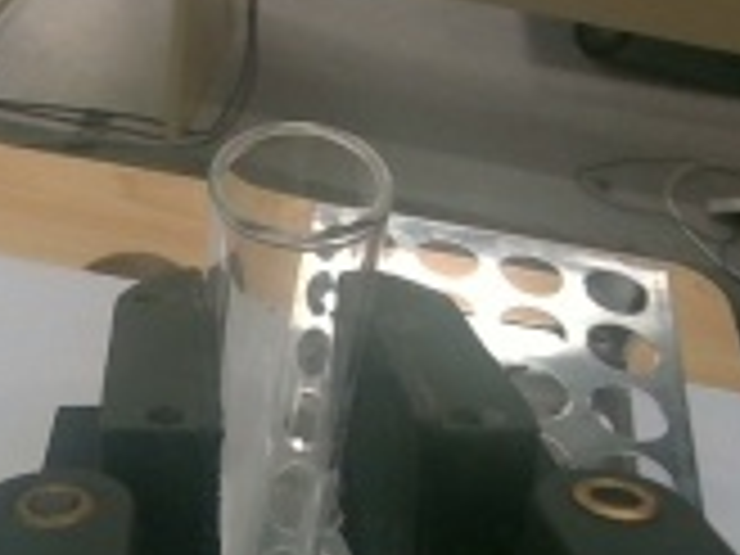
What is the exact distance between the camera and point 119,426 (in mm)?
75

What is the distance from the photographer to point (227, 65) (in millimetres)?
1914

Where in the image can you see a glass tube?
(277, 421)

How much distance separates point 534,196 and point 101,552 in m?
1.736

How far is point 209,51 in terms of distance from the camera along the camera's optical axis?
1.635 m

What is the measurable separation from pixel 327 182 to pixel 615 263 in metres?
0.228

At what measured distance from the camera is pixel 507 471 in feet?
0.259

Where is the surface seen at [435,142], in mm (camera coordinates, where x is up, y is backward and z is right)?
(240, -1842, 109)

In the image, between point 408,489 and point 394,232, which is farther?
point 394,232

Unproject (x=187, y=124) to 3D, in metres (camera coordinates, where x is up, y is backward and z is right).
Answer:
(0.267, -1.718, -0.323)

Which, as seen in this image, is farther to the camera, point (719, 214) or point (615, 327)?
point (719, 214)

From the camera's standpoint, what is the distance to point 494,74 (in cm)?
208.8

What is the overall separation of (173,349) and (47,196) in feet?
1.207

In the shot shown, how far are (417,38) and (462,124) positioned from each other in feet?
1.100

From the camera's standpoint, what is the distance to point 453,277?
0.920ft

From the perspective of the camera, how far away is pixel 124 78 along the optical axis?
182.5 centimetres

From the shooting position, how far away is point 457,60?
210.9cm

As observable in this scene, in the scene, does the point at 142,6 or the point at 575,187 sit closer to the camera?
the point at 575,187
